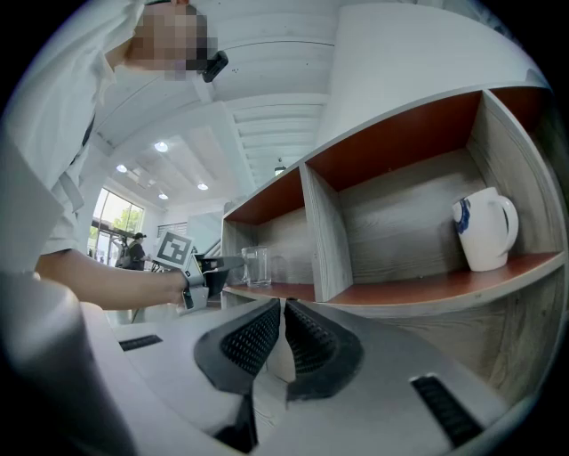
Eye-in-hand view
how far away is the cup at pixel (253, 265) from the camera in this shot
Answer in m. around 0.328 metres
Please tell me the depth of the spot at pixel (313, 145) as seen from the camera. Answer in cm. around 195.3 centimetres
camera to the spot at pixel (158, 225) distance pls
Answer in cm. around 425.9 centimetres
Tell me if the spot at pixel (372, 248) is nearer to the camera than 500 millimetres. yep
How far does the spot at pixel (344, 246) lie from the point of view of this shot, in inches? around 9.7 inches
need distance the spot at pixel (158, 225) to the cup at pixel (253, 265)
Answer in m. around 6.360 metres
